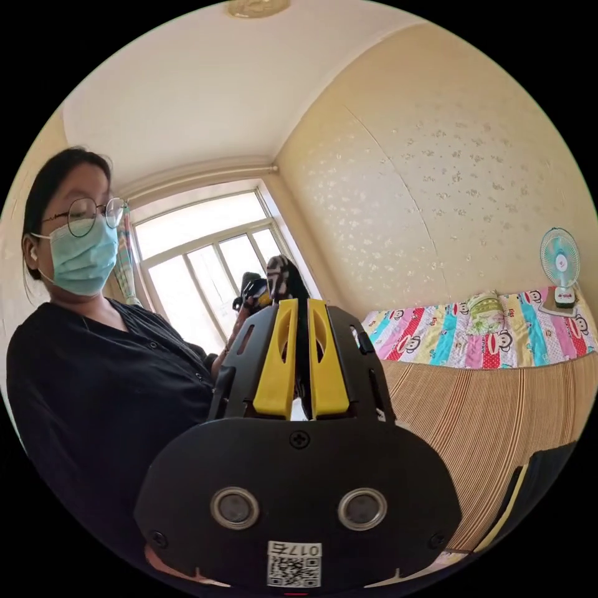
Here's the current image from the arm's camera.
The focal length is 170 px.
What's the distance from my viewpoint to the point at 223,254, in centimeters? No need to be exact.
204 cm.
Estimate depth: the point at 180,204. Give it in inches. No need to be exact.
69 in.
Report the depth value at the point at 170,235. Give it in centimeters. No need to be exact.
172 cm.
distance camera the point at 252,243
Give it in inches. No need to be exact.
88 in.
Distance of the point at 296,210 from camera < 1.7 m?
Nope.
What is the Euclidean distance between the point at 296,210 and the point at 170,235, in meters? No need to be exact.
1.77 m.
